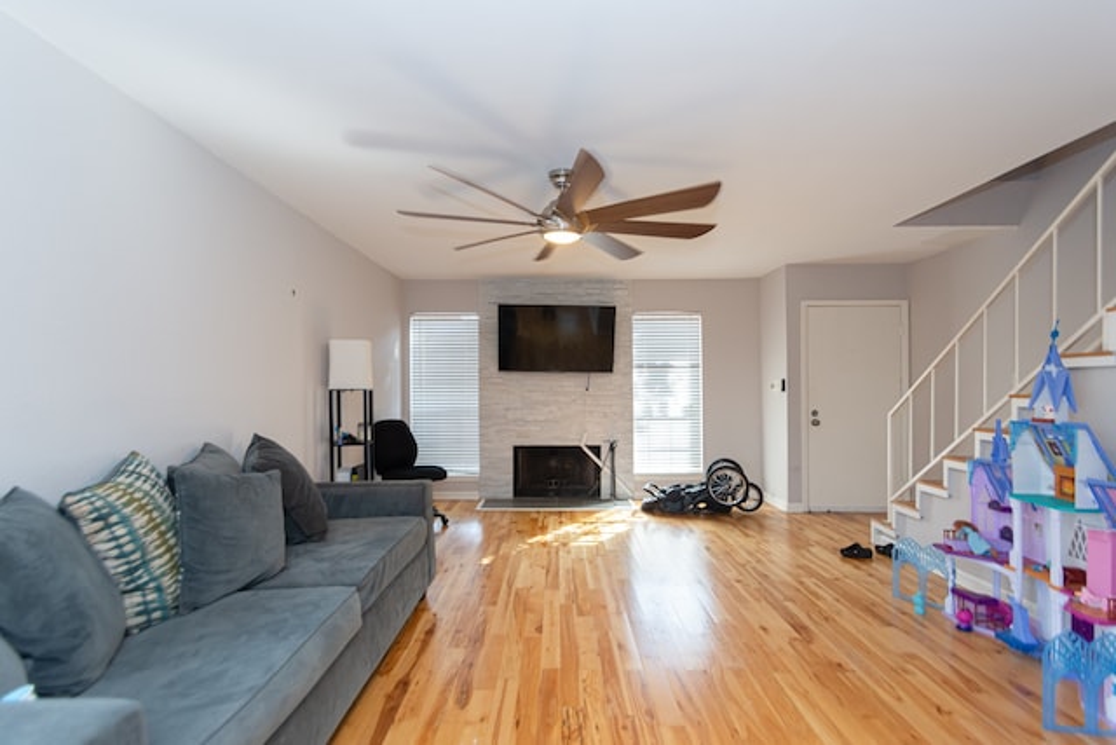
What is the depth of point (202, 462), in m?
2.541
